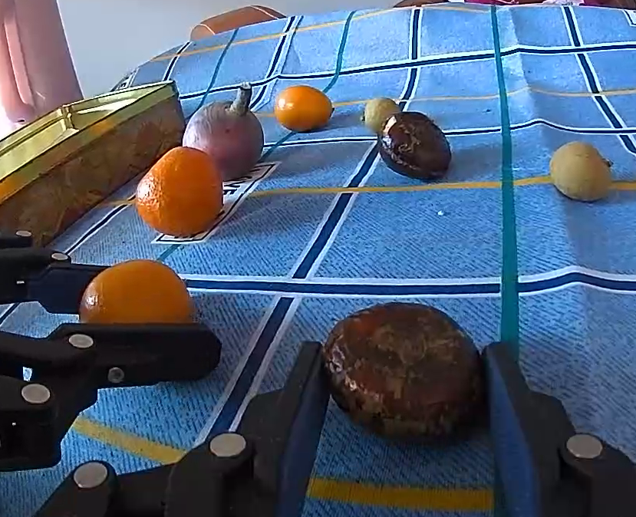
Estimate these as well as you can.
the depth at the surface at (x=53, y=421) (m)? 0.086 m.
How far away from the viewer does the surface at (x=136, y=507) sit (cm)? 7.0 cm.
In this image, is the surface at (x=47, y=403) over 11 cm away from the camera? No.
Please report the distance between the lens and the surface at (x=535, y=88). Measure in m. 0.316 m.
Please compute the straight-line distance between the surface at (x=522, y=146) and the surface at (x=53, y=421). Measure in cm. 24.7 cm.
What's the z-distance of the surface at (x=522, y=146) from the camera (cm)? 23.7 cm.
